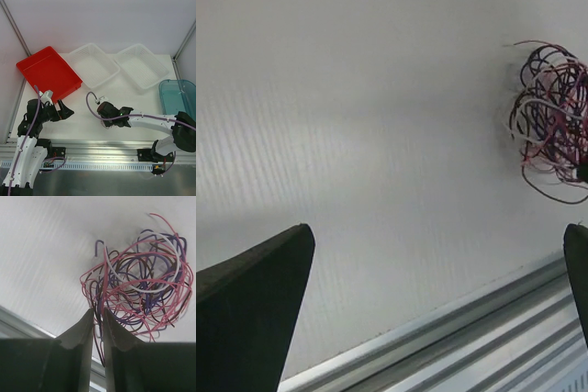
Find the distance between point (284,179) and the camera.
26 centimetres

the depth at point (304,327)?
28 centimetres

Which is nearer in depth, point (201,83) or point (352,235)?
point (201,83)

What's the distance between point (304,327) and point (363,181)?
10 centimetres

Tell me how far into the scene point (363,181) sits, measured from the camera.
29 centimetres

